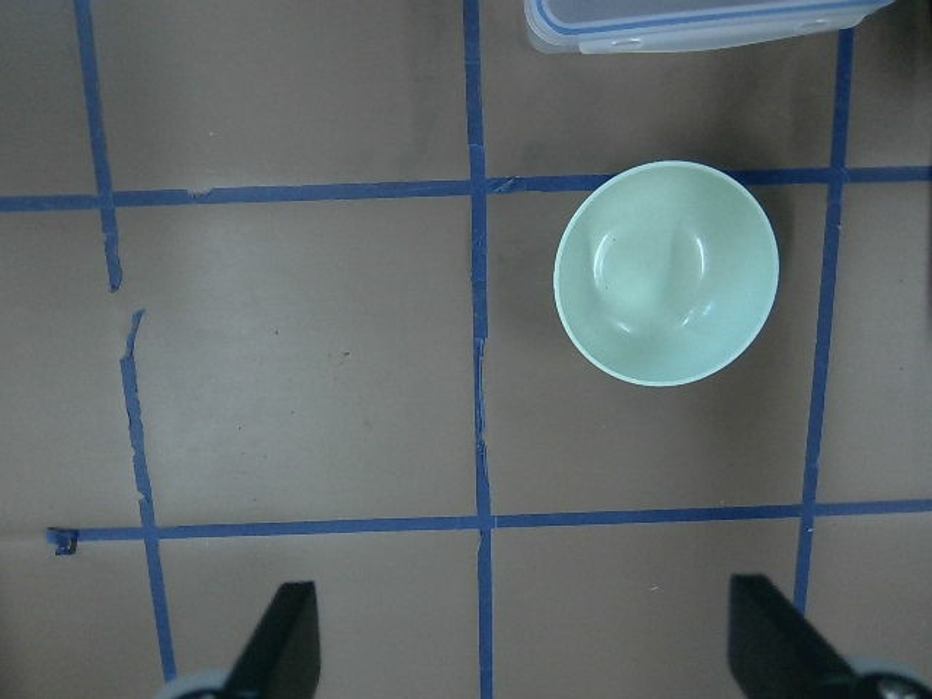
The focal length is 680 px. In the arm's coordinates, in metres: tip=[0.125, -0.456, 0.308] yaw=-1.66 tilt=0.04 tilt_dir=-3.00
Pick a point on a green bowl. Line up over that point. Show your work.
Green bowl: pixel (667, 265)
Spot straight below the gripper: (483, 364)
Offset right in the image ≈ 0.125 m
Offset up in the image ≈ 0.066 m
Image right, in the arm's axes = (cos(yaw), sin(yaw)) = (cos(-1.66), sin(-1.66)) = (-0.089, -0.996)
Image up, in the arm's axes = (-sin(yaw), cos(yaw)) = (0.996, -0.089)
Move = offset right * image right + offset up * image up = 0.125 * (-0.089, -0.996) + 0.066 * (0.996, -0.089) = (0.055, -0.130) m
Goal = tip + move = (0.125, -0.456) + (0.055, -0.130) = (0.180, -0.586) m
Length of the move = sqrt(0.055^2 + (-0.130)^2) = 0.141 m
Lined up before moving (within 0.02 m)? 0.141 >= 0.02, so no
